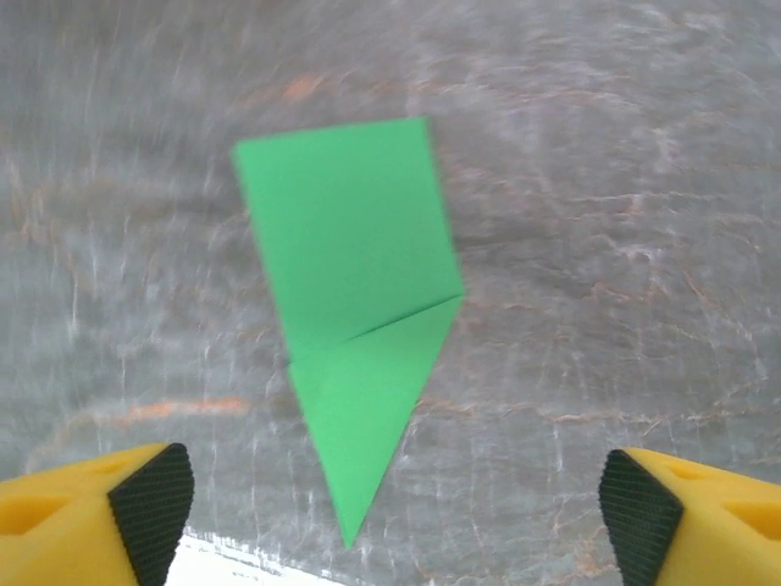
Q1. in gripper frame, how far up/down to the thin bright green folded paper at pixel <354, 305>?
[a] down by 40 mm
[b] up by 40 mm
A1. [a]

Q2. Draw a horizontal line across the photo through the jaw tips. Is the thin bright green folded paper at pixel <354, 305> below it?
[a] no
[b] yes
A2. [a]

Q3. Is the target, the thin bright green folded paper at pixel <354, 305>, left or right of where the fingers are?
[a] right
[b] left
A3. [b]

